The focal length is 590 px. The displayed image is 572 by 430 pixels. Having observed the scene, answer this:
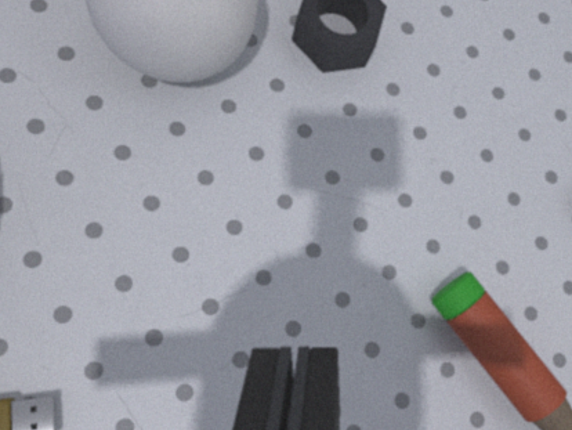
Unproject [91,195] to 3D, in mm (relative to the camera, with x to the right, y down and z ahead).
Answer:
(-68, -6, 218)

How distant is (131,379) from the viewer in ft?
0.663

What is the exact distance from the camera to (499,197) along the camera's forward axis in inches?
9.45

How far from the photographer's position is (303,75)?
0.243 meters

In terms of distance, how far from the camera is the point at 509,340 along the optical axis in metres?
0.203

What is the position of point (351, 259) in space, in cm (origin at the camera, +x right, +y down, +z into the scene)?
(2.5, 1.7, 22.4)

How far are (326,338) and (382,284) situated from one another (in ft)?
0.098

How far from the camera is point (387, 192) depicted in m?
0.234

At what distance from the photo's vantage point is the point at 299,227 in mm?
225

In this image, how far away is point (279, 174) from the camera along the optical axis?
230mm

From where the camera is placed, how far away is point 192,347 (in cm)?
20.8

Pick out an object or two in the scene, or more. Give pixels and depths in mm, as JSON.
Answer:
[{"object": "marker", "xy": [516, 368], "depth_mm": 201}, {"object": "nut", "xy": [346, 4], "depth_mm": 246}]

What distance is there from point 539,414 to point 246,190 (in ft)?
0.442
